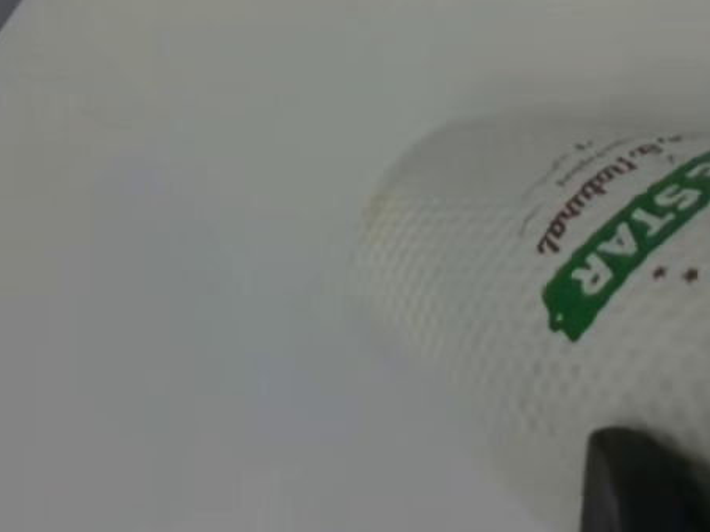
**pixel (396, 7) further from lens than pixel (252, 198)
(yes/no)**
no

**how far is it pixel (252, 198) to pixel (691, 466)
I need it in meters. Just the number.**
0.197

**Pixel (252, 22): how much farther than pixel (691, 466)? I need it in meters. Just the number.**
0.175

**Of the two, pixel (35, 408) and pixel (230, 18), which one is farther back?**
pixel (35, 408)

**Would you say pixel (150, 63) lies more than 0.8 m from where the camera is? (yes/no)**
no

